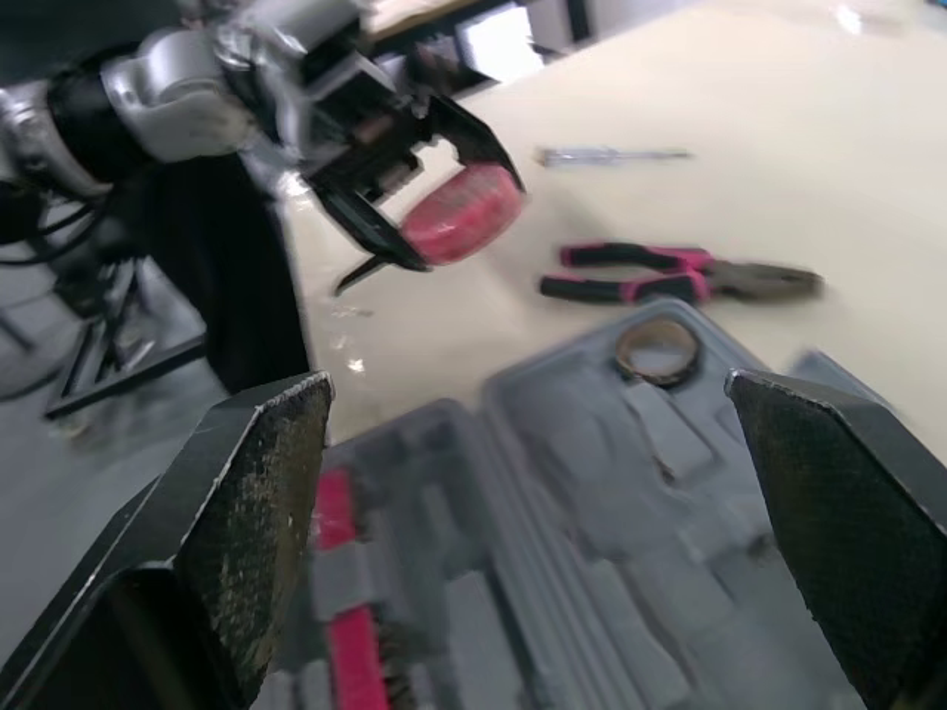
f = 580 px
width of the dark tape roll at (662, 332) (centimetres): 4
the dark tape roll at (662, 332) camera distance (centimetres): 30
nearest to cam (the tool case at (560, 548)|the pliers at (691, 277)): tool case
